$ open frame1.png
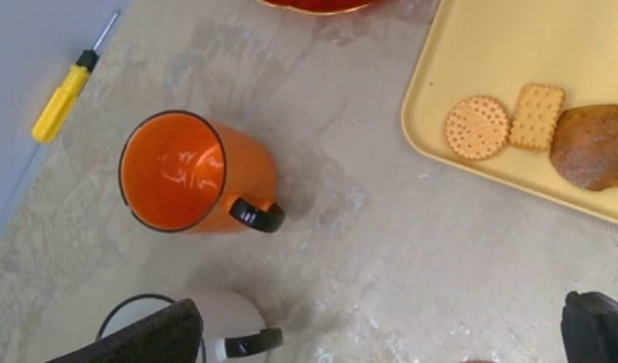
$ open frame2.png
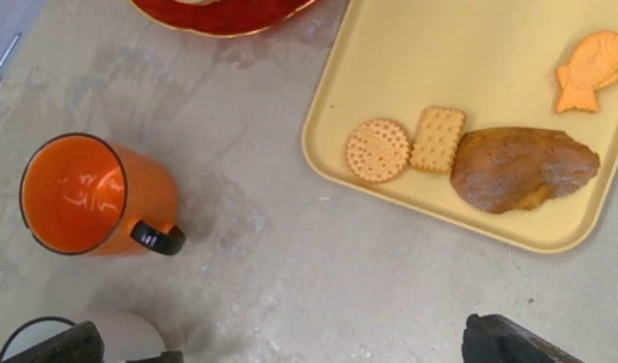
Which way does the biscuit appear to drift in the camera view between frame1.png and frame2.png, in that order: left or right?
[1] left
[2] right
1
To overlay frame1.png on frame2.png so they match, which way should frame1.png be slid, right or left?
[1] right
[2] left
2
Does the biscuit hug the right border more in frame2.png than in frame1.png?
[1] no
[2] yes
1
